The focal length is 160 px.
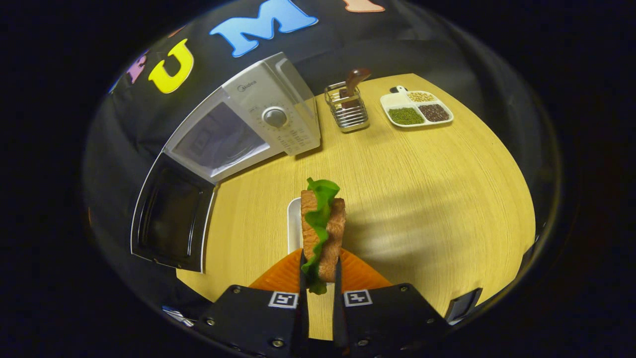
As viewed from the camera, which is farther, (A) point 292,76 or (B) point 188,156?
(B) point 188,156

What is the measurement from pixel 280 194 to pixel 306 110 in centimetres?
21.5

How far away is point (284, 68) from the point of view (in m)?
0.244

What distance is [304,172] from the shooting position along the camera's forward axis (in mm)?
339

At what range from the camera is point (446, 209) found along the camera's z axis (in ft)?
0.575

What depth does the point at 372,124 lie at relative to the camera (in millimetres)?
322

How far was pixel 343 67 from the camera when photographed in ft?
1.311

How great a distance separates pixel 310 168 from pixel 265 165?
152 millimetres

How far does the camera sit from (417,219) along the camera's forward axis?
19.4 cm

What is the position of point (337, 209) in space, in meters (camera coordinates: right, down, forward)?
(0.017, 0.027, 0.137)

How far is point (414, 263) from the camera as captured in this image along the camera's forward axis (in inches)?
6.37

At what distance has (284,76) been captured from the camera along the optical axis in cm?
23.2

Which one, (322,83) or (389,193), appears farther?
(322,83)

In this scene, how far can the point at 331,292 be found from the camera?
0.617 ft

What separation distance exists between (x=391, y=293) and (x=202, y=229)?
54.1 cm

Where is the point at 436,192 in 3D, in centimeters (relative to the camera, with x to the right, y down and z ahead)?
(18.3, 1.7, 19.6)

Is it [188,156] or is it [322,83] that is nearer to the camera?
[188,156]

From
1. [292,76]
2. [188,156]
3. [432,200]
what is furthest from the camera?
[188,156]

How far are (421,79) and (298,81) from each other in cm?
40.4

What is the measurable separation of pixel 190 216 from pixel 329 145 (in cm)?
49.0

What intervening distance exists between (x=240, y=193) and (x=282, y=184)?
0.156m

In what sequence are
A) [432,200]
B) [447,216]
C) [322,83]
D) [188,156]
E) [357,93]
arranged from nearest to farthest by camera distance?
[447,216] < [432,200] < [357,93] < [188,156] < [322,83]

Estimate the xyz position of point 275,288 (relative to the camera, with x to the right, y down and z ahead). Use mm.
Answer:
(-28, 76, 76)
